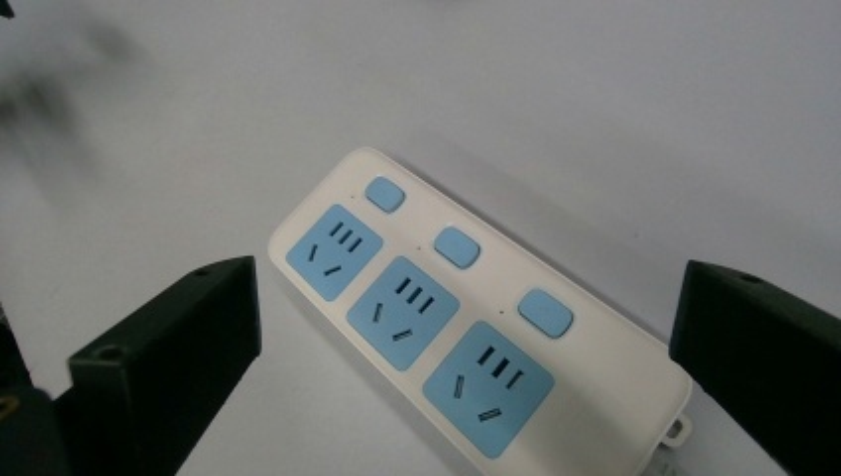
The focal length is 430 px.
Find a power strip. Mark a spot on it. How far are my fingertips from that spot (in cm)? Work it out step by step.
Where the fingertips would meet: pixel (453, 262), depth ≈ 11.2 cm
Power strip: pixel (467, 318), depth ≈ 15.8 cm
Forward = object depth - fingertip depth = 15.8 - 11.2 = 4.6 cm
Right of the fingertips ≈ 0.8 cm
Down from the fingertips ≈ 2.3 cm
Total distance = √(forward² + right² + down²) = √(4.6² + 0.8² + 2.3²) = 5.2 cm
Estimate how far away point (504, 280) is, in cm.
16.0
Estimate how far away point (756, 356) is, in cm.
7.3
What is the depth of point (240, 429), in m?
0.195
